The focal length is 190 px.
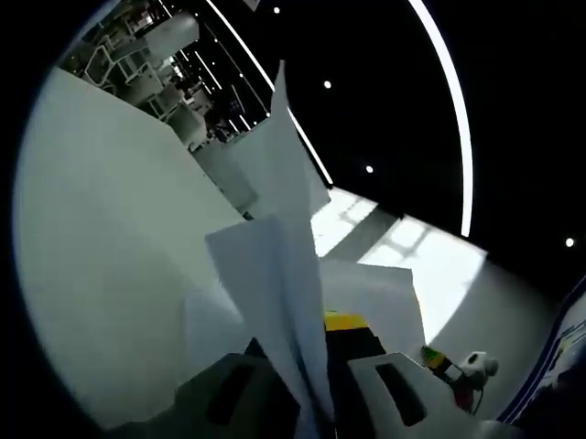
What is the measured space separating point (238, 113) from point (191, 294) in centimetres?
307.8

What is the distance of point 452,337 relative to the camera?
61.61 inches

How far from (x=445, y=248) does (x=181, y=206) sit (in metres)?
3.247

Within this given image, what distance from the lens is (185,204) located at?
324 millimetres

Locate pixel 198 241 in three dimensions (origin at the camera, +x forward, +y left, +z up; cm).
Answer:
(27.0, 17.9, -3.4)

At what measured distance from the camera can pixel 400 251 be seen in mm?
2904

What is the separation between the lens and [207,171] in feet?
3.141

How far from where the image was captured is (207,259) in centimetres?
25.9

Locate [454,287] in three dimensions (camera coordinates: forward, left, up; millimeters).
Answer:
(2003, -1984, -926)

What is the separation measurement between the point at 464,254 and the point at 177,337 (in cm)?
325.1

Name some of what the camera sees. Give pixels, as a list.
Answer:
- white printing papers (275, 265)

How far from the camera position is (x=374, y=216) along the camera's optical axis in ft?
12.368

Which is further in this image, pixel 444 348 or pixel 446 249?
pixel 446 249

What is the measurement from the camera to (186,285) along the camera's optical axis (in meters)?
0.163

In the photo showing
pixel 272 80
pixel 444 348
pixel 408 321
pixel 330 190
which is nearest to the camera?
pixel 408 321

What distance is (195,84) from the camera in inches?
111.92

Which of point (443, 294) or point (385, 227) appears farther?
point (385, 227)

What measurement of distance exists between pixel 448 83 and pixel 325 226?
361.6cm
